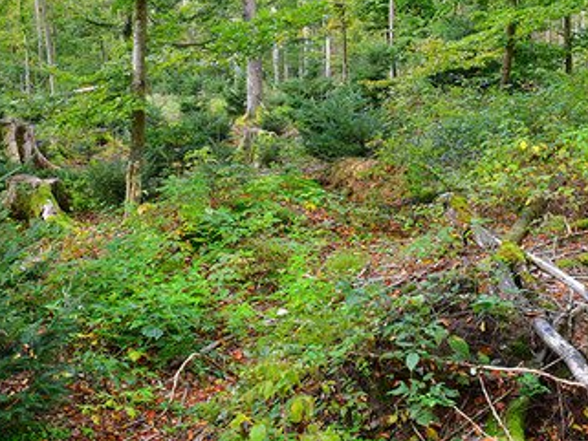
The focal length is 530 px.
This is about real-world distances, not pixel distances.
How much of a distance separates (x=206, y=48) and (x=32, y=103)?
3029mm

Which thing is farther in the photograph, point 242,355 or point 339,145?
point 339,145

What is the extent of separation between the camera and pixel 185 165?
9.56m

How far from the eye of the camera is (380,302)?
3.63m

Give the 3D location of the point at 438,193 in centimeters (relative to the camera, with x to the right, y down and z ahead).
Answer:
(214, -43, 811)

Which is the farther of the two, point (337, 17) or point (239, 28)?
point (337, 17)

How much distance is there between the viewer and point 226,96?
17.8m

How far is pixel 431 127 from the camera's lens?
8440 millimetres

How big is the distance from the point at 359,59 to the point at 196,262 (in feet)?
39.1

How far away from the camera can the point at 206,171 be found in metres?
8.32

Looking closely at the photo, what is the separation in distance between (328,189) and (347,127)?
3.94ft

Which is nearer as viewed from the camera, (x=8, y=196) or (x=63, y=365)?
(x=63, y=365)

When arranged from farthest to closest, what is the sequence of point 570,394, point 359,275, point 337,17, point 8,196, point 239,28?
point 337,17 → point 8,196 → point 239,28 → point 359,275 → point 570,394

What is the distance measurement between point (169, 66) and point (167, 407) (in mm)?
5312

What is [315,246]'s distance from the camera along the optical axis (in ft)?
19.7

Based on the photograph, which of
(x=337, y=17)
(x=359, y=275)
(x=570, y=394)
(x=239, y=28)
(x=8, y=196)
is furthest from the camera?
(x=337, y=17)

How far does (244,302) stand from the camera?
5262 millimetres

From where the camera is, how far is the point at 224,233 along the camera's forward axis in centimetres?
635

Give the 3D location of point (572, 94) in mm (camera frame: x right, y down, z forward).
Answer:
(4881, -2253, 9563)

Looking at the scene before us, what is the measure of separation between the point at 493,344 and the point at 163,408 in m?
2.34

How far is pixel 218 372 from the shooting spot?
14.5 ft

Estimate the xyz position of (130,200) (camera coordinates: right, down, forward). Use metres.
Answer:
(-2.37, -0.30, 7.59)

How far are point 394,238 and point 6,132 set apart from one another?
844 centimetres
